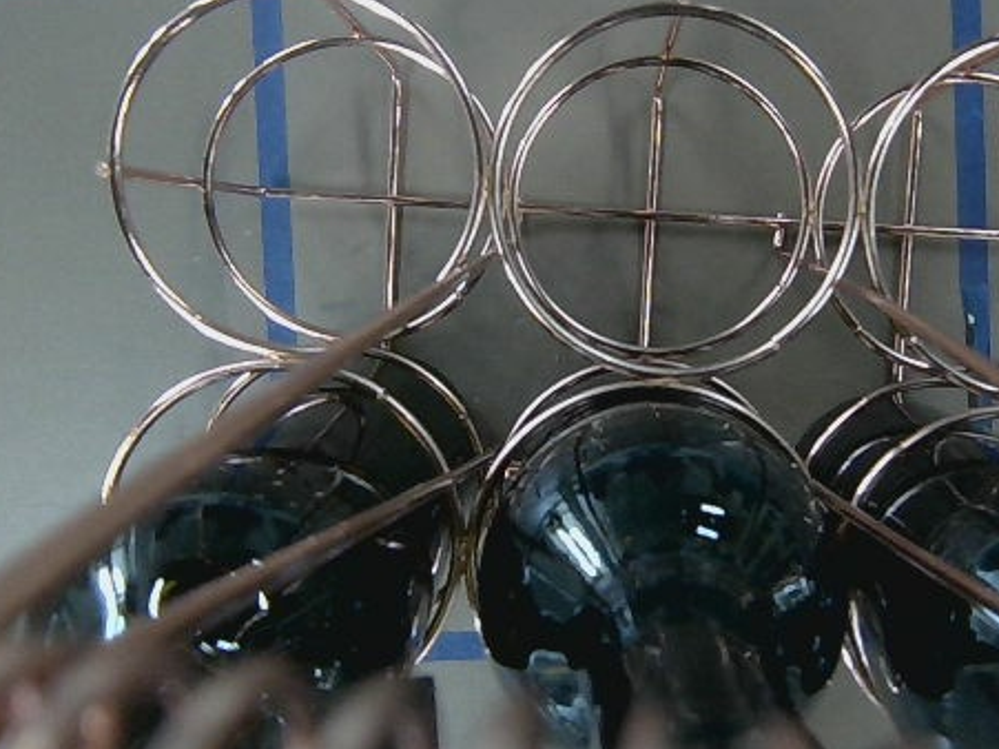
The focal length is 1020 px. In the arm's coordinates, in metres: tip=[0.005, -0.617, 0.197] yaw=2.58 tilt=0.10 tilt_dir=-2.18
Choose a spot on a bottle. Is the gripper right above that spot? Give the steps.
Bottle: pixel (656, 541)
Where the gripper would land: (691, 711)
Error right in the image ≈ -0.004 m
Error up in the image ≈ 0.022 m
Image right, in the arm's axes = (cos(yaw), sin(yaw)) = (cos(2.58), sin(2.58)) = (-0.846, 0.533)
Image up, in the arm's axes = (-sin(yaw), cos(yaw)) = (-0.533, -0.846)
Move = error right × image right + error up × image up = -0.004 × (-0.846, 0.533) + 0.022 × (-0.533, -0.846) = (-0.008, -0.021) m
Goal = tip + move = (0.005, -0.617) + (-0.008, -0.021) = (-0.003, -0.638) m
Distance to move = √((-0.008)² + (-0.021)²) = 0.022 m
Lined up (within 0.02 m)? 0.022 ≥ 0.02, so no
